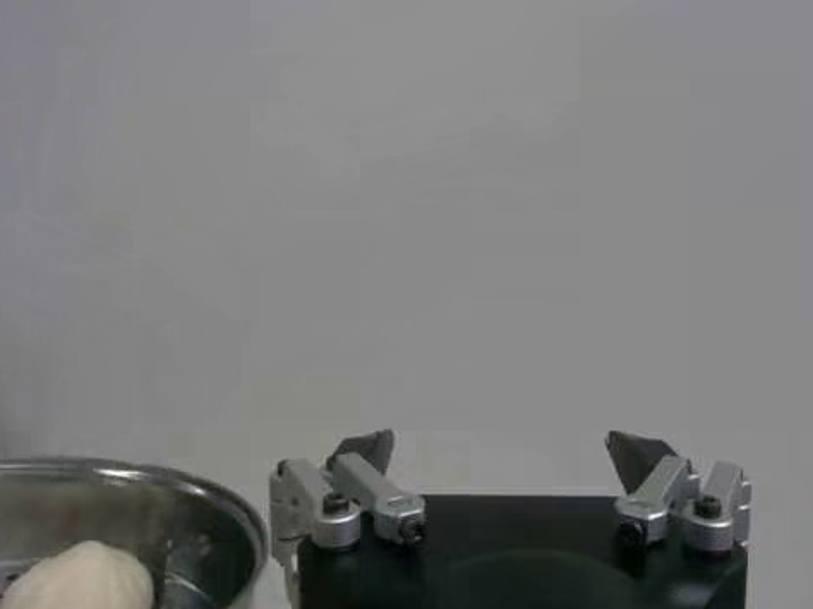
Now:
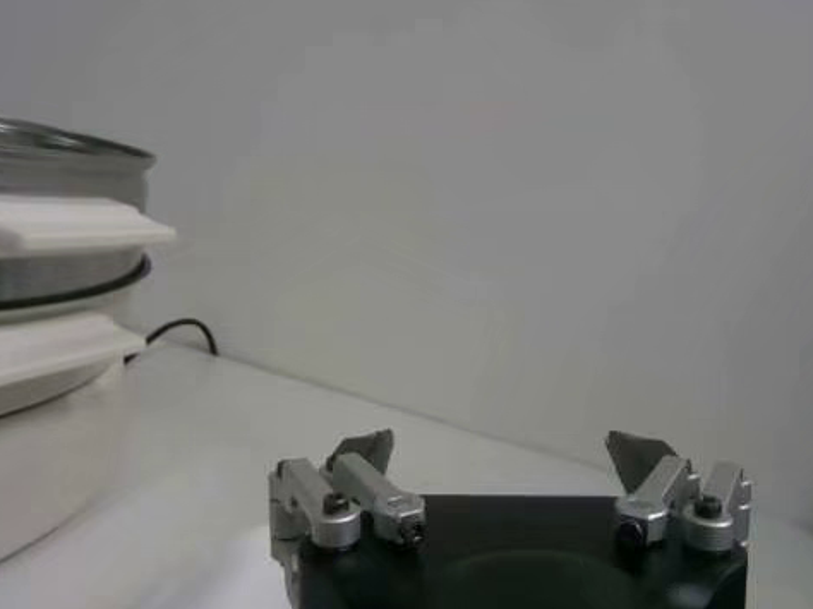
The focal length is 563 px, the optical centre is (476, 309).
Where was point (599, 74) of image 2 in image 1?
[766, 355]
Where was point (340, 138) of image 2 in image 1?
[466, 419]
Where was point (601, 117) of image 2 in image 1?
[775, 405]
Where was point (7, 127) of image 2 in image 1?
[142, 473]
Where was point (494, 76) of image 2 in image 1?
[636, 356]
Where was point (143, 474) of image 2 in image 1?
out of view
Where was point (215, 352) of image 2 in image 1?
out of view
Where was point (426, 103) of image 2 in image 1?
[559, 385]
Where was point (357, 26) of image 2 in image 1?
[481, 305]
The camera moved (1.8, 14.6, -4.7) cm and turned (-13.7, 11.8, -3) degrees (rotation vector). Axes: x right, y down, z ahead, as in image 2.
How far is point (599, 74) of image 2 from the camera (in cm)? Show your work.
Match in image 1: (766, 355)
Lens distortion: small
Corrected for the turn = (766, 355) rotated by (13.7, -11.8, 3) degrees = (633, 232)
Disparity in y = 232 - 74 = 158 px
Pixels from centre = 232 - 309 = -77 px
Depth = (focal length · move down - pixels from centre · move ahead) / disparity = (563 · 14.6 - (-77) · (-4.7)) / 158 = (8219.8 - 361.9) / 158 = 7857.9 / 158 = 49.7 cm
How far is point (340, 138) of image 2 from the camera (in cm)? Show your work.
Match in image 1: (466, 419)
Lens distortion: small
Corrected for the turn = (466, 419) rotated by (13.7, -11.8, 3) degrees = (346, 280)
Disparity in y = 280 - 138 = 142 px
Pixels from centre = 280 - 309 = -29 px
Depth = (focal length · move down - pixels from centre · move ahead) / disparity = (563 · 14.6 - (-29) · (-4.7)) / 142 = (8219.8 - 136.3) / 142 = 8083.5 / 142 = 56.9 cm
